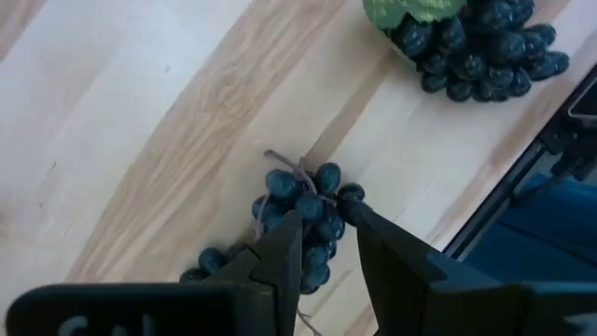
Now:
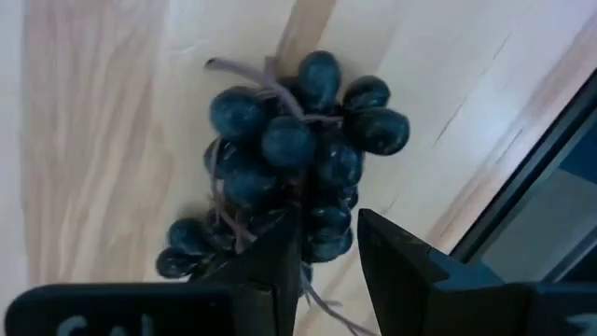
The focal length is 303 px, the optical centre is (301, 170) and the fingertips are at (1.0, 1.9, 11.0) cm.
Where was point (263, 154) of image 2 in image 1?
[295, 211]
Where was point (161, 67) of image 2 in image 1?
[237, 147]
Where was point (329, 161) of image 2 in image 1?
[327, 222]
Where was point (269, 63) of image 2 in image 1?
[302, 161]
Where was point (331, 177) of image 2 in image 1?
[326, 231]
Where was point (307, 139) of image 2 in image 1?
[320, 207]
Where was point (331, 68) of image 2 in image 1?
[337, 173]
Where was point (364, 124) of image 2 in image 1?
[350, 207]
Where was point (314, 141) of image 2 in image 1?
[322, 209]
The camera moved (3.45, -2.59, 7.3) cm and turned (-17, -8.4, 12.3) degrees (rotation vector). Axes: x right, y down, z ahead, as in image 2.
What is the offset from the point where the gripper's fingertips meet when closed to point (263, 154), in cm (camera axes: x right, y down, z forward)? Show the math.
Match in image 1: (295, 211)
Lens distortion: small
Without the rotation = (295, 211) rotated by (17, 8.4, -12.3) degrees = (339, 116)
Shift in x = 339 − 263 = 76 px
Pixels from centre = 339 − 301 = 38 px
Depth = (focal length × move right − pixels from centre × move ahead) / shift = (303 × 3.45 − 38 × 7.3) / 76 = (1045.35 − 277.4) / 76 = 767.95 / 76 = 10.1 cm
Right of the camera = (x − centre x) × depth / focal length = (263 − 301) × 10.1 / 303 = -1.3 cm
Down from the camera = (y − centre y) × depth / focal length = (154 − 170) × 10.1 / 303 = -0.5 cm
Offset = (right, down, depth) − fingertips = (-1.3, -0.5, 10.1) − (1.0, 1.9, 11.0) = (-2.3, -2.4, -0.9) cm
Between the fingers? no
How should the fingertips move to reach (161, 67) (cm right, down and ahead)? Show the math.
Match in image 1: (237, 147)
Lens distortion: small
Without the rotation = (237, 147) rotated by (17, 8.4, -12.3) degrees = (266, 64)
Shift in x = 266 − 161 = 105 px
Pixels from centre = 266 − 301 = -35 px
Depth = (focal length × move right − pixels from centre × move ahead) / shift = (303 × 3.45 − (-35) × 7.3) / 105 = (1045.35 − (-255.5)) / 105 = 1300.85 / 105 = 12.4 cm
Right of the camera = (x − centre x) × depth / focal length = (161 − 301) × 12.4 / 303 = -5.7 cm
Down from the camera = (y − centre y) × depth / focal length = (67 − 170) × 12.4 / 303 = -4.2 cm
Offset = (right, down, depth) − fingertips = (-5.7, -4.2, 12.4) − (1.0, 1.9, 11.0) = (-6.7, -6.1, 1.4) cm
Between the fingers? no
